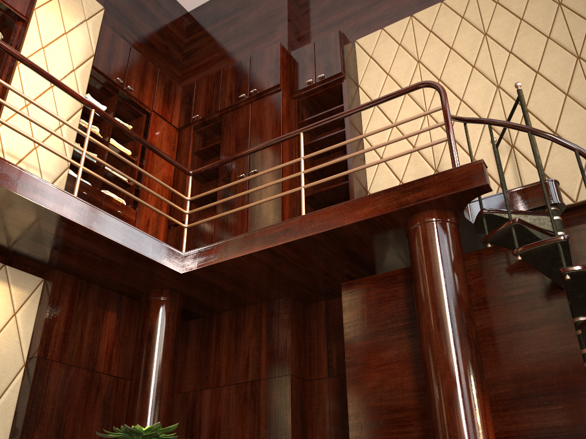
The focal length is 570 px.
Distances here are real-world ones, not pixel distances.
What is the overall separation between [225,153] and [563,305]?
3255mm

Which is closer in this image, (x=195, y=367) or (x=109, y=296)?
(x=109, y=296)

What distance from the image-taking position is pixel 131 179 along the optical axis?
3975 millimetres

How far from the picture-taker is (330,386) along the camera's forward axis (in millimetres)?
4261

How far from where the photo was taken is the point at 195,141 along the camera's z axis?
577 cm

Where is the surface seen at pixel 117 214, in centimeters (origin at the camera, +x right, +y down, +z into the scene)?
(-147, -5, 484)

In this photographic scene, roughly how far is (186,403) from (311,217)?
2021 millimetres

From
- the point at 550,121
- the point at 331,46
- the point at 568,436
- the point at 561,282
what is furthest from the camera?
the point at 331,46

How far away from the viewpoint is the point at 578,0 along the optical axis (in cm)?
444

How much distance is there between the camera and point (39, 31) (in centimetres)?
456

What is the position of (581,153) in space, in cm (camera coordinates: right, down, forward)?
(153, -35, 301)

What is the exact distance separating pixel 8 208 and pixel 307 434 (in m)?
2.53

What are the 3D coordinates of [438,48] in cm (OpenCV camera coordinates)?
(129, -152, 503)

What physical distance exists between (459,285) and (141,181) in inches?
125

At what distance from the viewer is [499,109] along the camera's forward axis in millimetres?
4434

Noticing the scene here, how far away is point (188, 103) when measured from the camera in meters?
5.91

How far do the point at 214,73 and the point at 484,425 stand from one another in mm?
4356

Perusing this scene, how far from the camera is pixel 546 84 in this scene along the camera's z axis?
4.30 metres

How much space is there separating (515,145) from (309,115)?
6.67 ft

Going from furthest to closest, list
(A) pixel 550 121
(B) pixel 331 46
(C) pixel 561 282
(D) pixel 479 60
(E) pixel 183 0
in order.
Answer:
(E) pixel 183 0
(B) pixel 331 46
(D) pixel 479 60
(A) pixel 550 121
(C) pixel 561 282

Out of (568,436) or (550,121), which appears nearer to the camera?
(568,436)

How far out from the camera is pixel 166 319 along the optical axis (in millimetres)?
4255

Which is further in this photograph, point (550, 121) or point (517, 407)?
point (550, 121)
